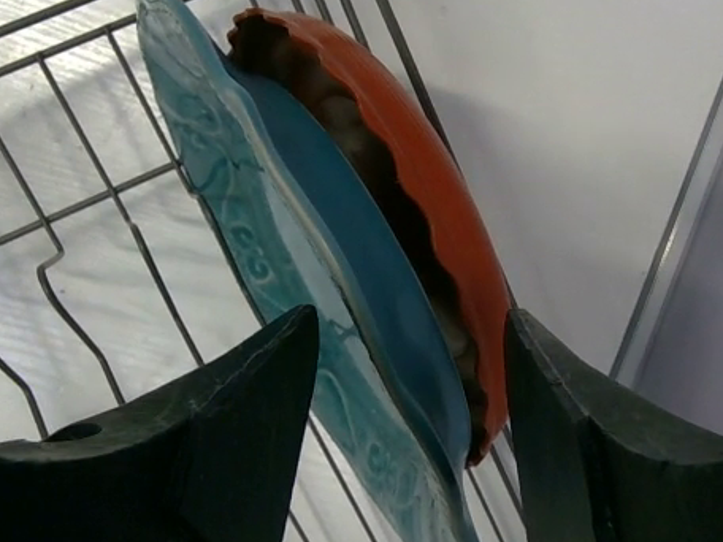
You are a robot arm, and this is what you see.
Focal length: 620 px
(1) What's the depth of the red-orange plate at (443, 208) in this frame? Report lengths in inches. A rough figure will do.
Solution: ~6 inches
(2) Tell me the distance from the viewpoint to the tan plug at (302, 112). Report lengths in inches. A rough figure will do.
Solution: I don't see a tan plug.
